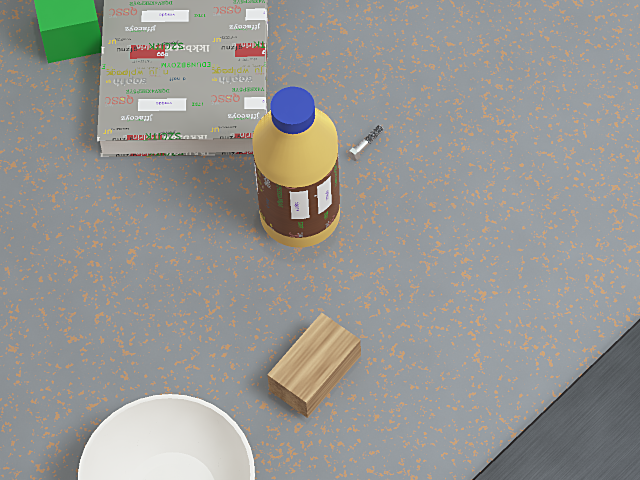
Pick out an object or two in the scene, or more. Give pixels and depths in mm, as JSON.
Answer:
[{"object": "bottle", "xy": [297, 170], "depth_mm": 1509}, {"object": "block", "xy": [68, 28], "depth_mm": 1650}]

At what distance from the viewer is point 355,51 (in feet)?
5.518

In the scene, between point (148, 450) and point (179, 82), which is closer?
point (148, 450)

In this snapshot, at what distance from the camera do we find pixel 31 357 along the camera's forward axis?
156.6 cm

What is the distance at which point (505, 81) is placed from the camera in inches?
65.57

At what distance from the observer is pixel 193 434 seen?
151.9 cm

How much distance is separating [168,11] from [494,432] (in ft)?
1.362

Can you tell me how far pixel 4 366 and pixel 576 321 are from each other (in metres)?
0.409

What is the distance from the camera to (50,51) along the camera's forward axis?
1671 mm

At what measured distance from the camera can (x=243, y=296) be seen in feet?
5.199

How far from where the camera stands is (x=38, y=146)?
1.649m

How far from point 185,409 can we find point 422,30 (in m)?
0.372

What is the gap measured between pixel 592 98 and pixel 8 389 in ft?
1.597

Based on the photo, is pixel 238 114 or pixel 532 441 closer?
pixel 532 441

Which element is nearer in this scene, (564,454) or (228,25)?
(564,454)

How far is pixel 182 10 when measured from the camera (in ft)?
5.494

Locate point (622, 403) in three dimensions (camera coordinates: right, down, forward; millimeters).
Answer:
(210, 113, 1524)

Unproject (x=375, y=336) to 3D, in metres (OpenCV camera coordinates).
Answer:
(0.040, 0.069, 1.567)
